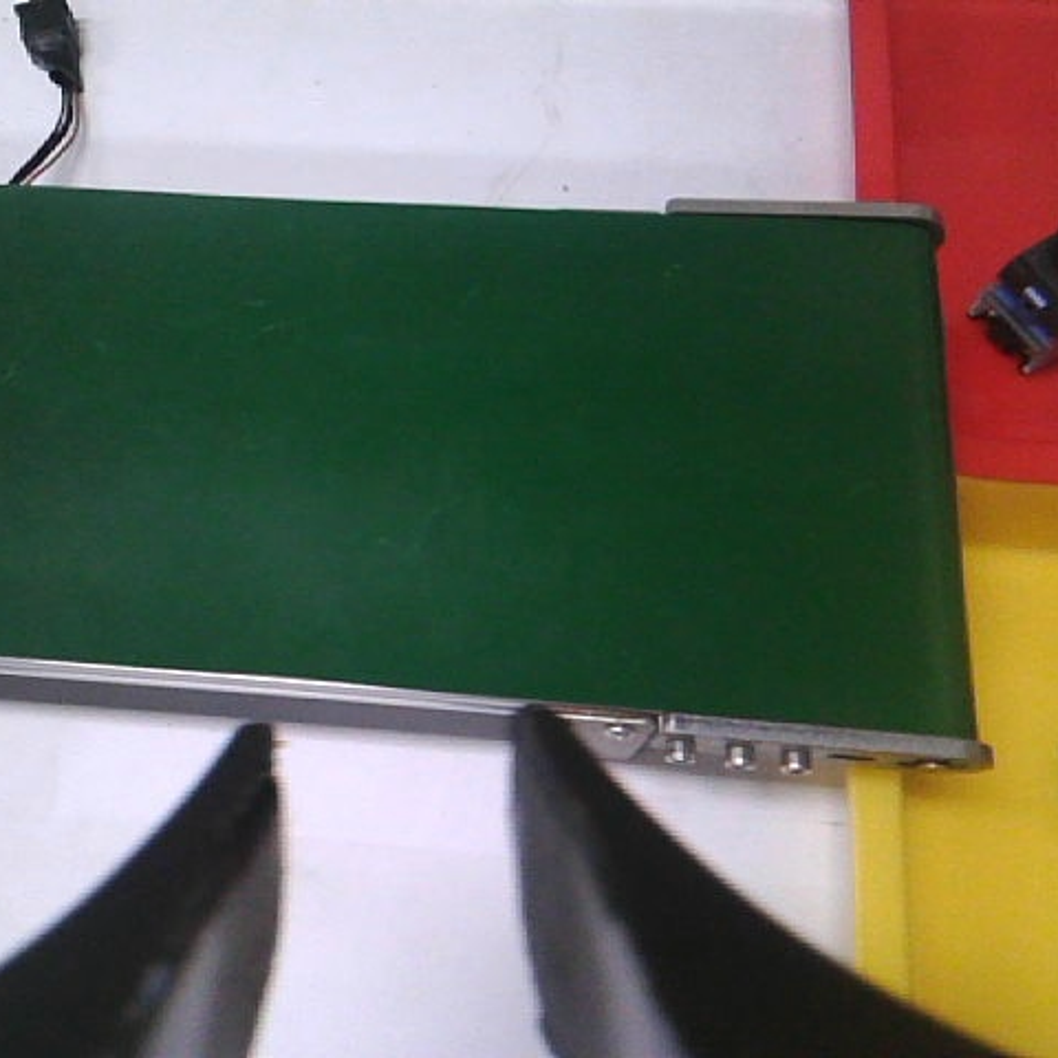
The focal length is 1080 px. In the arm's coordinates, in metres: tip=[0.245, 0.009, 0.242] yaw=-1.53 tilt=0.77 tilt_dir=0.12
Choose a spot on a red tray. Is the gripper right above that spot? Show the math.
Red tray: pixel (977, 93)
Where the gripper would land: (479, 916)
Offset right in the image ≈ 0.203 m
Offset up in the image ≈ 0.289 m
Image right, in the arm's axes = (cos(yaw), sin(yaw)) = (cos(-1.53), sin(-1.53)) = (0.041, -0.999)
Image up, in the arm's axes = (-sin(yaw), cos(yaw)) = (0.999, 0.041)
Move = offset right × image right + offset up × image up = 0.203 × (0.041, -0.999) + 0.289 × (0.999, 0.041) = (0.297, -0.191) m
Goal = tip + move = (0.245, 0.009) + (0.297, -0.191) = (0.542, -0.182) m
Length of the move = √(0.297² + (-0.191)²) = 0.353 m
Lined up (within 0.02 m)? 0.353 ≥ 0.02, so no
